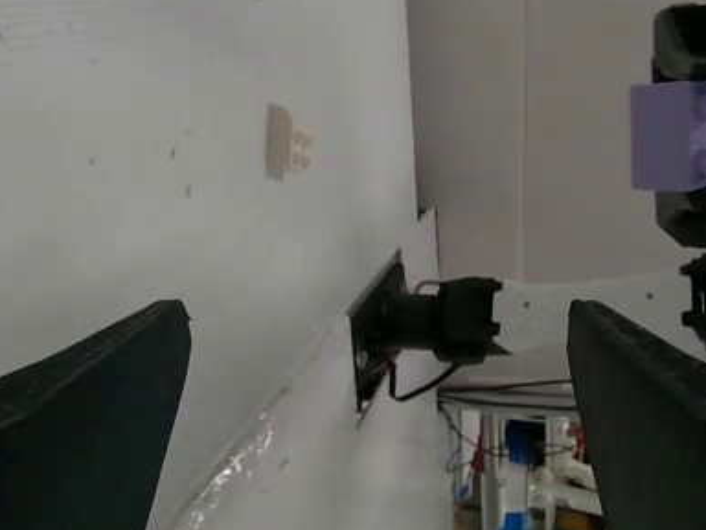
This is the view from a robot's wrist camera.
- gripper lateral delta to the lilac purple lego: right 8.7 cm
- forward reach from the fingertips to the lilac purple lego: 6.5 cm
